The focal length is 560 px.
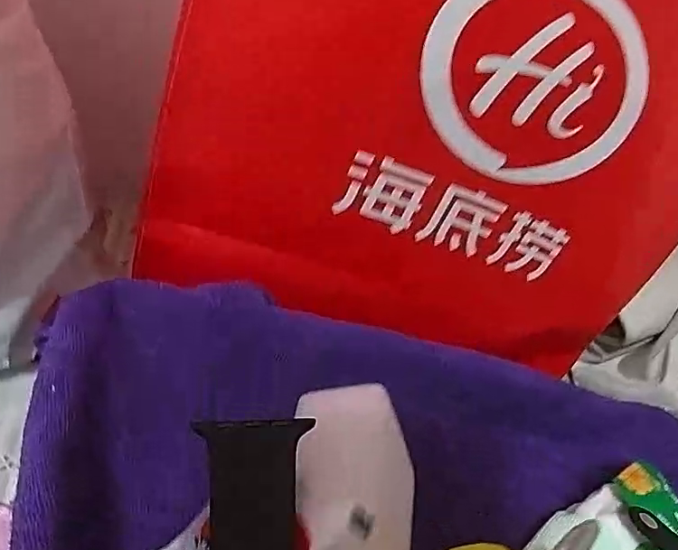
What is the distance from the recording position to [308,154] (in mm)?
190

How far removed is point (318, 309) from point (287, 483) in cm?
11.2

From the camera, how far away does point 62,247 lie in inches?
7.41

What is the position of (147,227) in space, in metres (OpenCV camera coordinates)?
(-0.072, -0.021, 0.206)

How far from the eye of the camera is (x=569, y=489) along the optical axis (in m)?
0.250

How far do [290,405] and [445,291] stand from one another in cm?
8.0

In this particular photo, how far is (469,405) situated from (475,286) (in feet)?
0.175

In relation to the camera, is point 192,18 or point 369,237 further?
point 369,237

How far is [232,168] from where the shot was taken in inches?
7.55

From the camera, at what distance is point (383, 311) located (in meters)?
0.234

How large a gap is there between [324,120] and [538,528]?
195 mm

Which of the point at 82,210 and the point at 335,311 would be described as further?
the point at 335,311

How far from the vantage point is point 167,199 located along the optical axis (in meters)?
0.199

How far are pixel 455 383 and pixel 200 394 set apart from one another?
11.0 cm

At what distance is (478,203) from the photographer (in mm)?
205

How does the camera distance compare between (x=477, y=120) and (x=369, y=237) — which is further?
(x=369, y=237)

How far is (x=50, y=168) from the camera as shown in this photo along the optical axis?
0.168 metres

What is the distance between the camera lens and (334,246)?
0.701 ft

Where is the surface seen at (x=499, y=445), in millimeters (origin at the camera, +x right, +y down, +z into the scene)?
(77, 76, 246)

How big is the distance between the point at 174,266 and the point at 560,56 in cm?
16.5

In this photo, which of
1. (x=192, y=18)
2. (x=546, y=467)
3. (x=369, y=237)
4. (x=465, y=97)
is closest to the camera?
(x=192, y=18)

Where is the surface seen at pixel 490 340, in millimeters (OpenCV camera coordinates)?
(70, 28, 250)

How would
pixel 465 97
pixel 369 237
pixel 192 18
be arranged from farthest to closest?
pixel 369 237 → pixel 465 97 → pixel 192 18
